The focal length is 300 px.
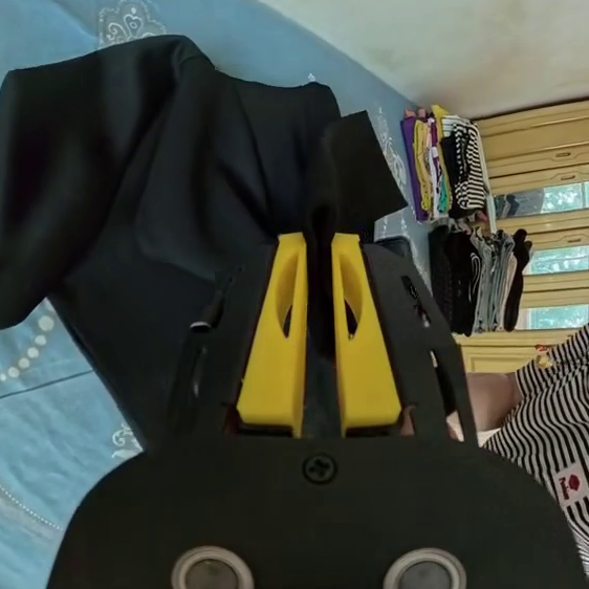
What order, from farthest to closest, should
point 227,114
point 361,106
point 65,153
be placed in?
1. point 361,106
2. point 227,114
3. point 65,153

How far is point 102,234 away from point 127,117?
0.12 metres

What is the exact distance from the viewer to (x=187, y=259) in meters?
0.31

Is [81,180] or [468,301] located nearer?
[81,180]

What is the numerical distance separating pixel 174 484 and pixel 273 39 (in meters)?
0.66

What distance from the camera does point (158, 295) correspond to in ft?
0.98

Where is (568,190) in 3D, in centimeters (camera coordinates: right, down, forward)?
(175.5, -59.7, 129.8)

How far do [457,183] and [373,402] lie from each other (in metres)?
1.14

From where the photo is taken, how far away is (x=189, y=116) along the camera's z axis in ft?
0.91

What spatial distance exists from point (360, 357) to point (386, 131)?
101.5 cm

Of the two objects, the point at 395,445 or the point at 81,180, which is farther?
the point at 81,180

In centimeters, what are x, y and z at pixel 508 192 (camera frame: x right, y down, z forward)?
(137.9, -61.5, 151.2)

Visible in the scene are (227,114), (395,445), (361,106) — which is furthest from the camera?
(361,106)

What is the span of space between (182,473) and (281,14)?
2.443ft

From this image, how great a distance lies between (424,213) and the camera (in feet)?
3.52

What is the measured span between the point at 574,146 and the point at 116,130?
2222 millimetres

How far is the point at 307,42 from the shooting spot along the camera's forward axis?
0.53 m

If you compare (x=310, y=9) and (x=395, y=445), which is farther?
(x=310, y=9)

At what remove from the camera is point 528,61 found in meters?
0.70

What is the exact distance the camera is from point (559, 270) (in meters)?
1.52

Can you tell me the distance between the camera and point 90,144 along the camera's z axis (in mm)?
225

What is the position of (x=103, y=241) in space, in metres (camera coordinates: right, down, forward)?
(-0.190, -0.045, 0.258)

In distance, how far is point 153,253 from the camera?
292mm
